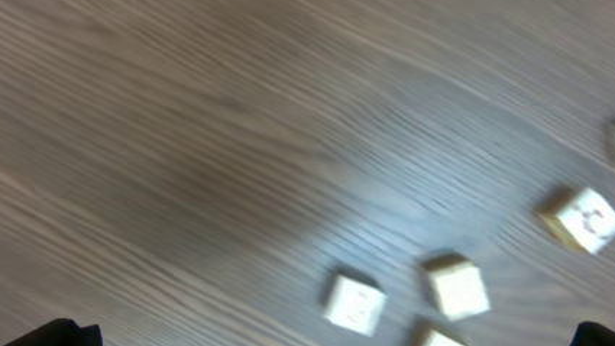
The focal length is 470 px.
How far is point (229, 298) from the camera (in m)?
0.33
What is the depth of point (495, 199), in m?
0.34
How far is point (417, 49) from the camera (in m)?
0.33
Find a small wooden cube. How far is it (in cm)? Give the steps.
Pixel: (356, 301)
Endpoints: (328, 295), (380, 314)
Size in pixels = sqrt((380 - 328)^2 + (314 - 295)^2) = 55 px
Actual size ≈ 3.6 cm
Depth = focal length * actual size / size in pixels = 470 * 3.6 / 55 = 30.8 cm
